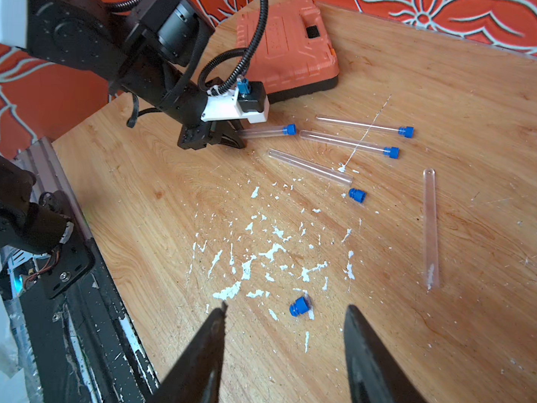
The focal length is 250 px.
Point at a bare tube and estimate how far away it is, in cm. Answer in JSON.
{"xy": [430, 229], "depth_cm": 32.0}
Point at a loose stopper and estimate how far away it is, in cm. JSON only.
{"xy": [356, 194], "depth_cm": 35.4}
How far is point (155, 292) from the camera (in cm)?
35.0
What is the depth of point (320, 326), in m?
0.290
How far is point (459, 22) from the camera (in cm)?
51.7
